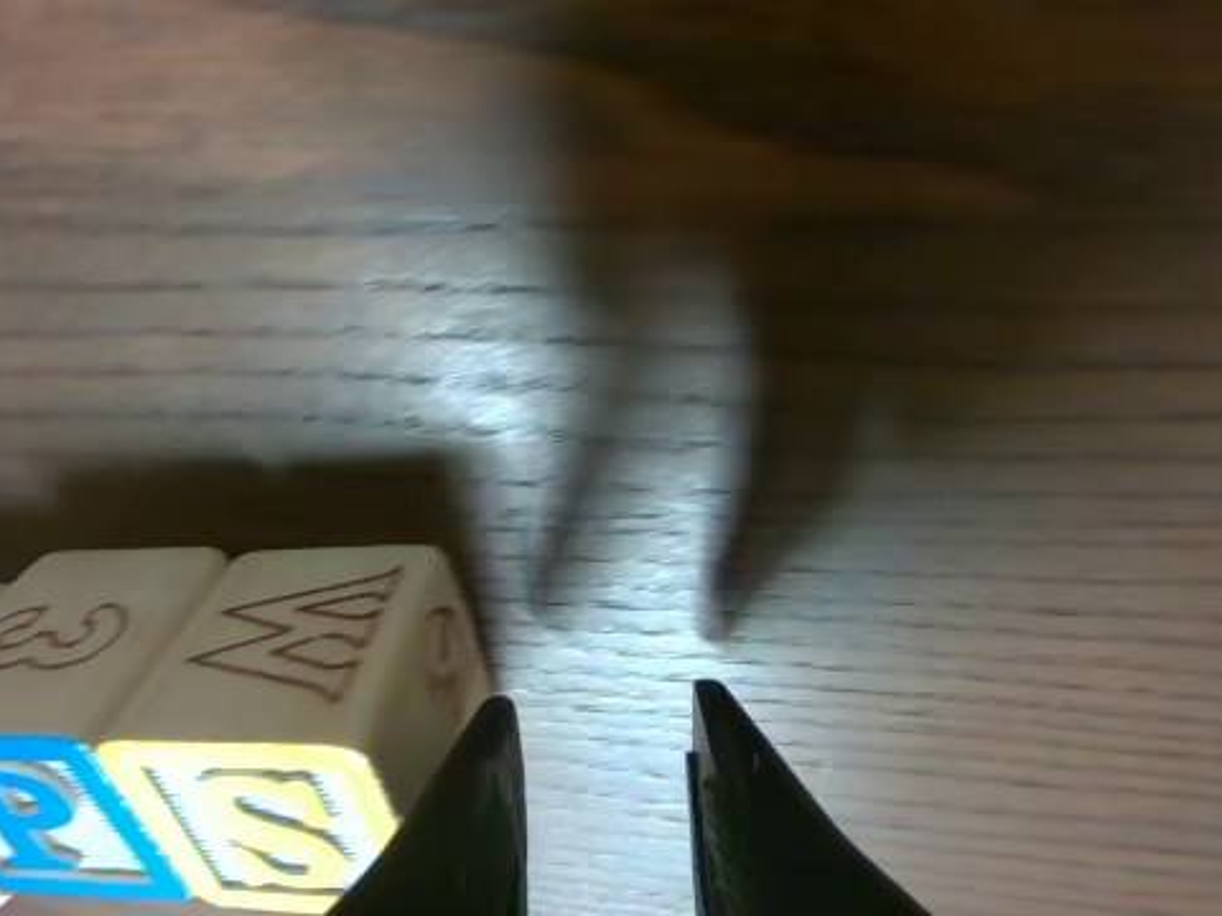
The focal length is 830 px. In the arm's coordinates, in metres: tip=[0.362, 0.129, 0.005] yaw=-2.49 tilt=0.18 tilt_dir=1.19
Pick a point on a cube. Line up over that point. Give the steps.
Cube: at (286, 728)
Where the gripper would land: (596, 661)
Offset right in the picture ~ -0.027 m
Offset up in the picture ~ 0.014 m, ignoring height (the point only appears below the landing spot because of the viewpoint)
Picture right, in the arm's axes = (cos(yaw), sin(yaw)) = (cos(-2.49), sin(-2.49)) = (-0.795, -0.606)
Picture up, in the arm's axes = (-sin(yaw), cos(yaw)) = (0.606, -0.795)
Move = offset right * picture right + offset up * picture up = -0.027 * (-0.795, -0.606) + 0.014 * (0.606, -0.795) = (0.030, 0.005) m
New position = tip + move = (0.362, 0.129) + (0.030, 0.005) = (0.392, 0.134) m
Distance to move = sqrt(0.030**2 + 0.005**2) = 0.030 m
Lined up before moving (within 0.02 m)? 0.030 >= 0.02, so no
